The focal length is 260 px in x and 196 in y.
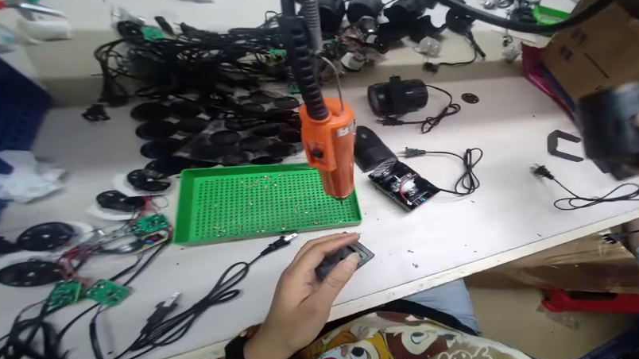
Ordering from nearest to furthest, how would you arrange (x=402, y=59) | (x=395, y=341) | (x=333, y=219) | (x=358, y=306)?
(x=395, y=341) < (x=358, y=306) < (x=333, y=219) < (x=402, y=59)

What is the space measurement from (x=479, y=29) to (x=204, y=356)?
3.691ft

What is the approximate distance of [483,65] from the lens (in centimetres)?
64.4

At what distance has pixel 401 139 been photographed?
51.1 cm

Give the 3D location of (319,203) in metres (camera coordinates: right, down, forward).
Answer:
(0.003, 0.052, 0.436)

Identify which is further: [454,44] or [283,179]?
[454,44]

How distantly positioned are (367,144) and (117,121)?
0.421m

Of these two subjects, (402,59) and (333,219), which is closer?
(333,219)

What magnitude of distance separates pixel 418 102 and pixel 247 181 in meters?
0.368

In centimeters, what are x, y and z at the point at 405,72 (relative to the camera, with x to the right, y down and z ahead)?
(21.4, -35.7, 64.0)

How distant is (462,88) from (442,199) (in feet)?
1.371

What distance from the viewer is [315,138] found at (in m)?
0.176

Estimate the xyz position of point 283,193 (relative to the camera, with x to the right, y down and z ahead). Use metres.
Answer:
(-0.052, 0.033, 0.456)

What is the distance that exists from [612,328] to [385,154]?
1.421 metres

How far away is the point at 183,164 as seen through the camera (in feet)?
1.700

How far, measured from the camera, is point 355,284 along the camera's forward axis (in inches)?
14.17

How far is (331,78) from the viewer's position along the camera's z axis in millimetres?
606

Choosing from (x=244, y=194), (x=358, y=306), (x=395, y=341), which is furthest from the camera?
(x=244, y=194)

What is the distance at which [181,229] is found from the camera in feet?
1.462

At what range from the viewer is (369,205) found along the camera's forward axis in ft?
1.415

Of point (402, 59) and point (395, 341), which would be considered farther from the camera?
point (402, 59)

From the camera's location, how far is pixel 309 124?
17.0cm

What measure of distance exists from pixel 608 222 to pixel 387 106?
0.540 metres
